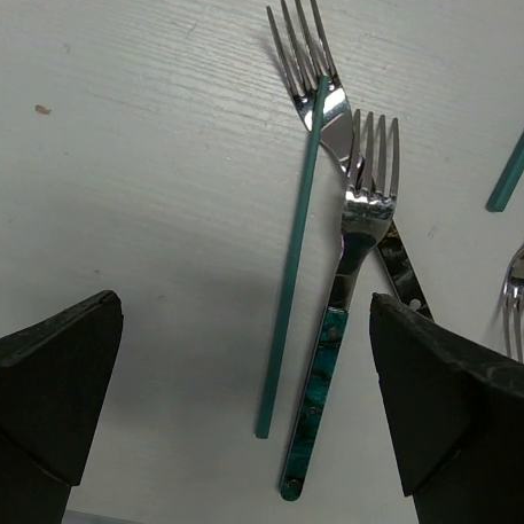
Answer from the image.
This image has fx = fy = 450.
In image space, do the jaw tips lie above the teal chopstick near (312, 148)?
no

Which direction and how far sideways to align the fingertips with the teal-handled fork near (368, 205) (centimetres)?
right 5.6 centimetres

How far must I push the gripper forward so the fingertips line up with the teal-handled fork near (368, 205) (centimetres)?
6.9 centimetres

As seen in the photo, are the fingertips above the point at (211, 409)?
yes

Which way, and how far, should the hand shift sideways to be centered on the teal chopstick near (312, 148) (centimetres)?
right 3.0 centimetres

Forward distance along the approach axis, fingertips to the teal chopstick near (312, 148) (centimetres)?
9.5 centimetres

